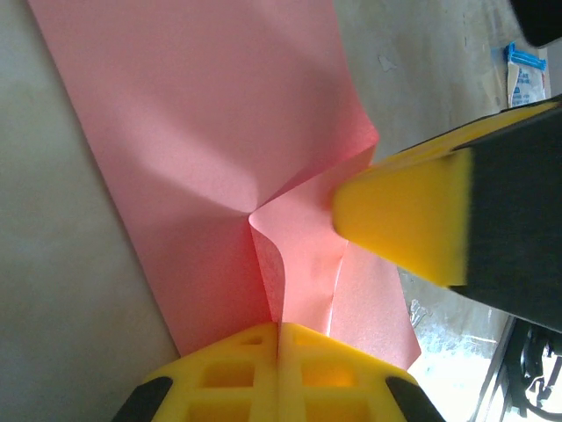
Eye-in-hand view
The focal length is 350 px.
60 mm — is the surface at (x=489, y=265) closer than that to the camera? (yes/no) no
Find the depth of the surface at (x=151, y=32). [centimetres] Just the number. 7.6
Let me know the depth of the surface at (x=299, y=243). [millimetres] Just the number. 105
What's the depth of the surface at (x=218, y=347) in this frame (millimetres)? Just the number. 75
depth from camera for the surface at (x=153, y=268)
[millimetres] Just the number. 76
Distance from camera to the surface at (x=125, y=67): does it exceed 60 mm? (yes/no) yes
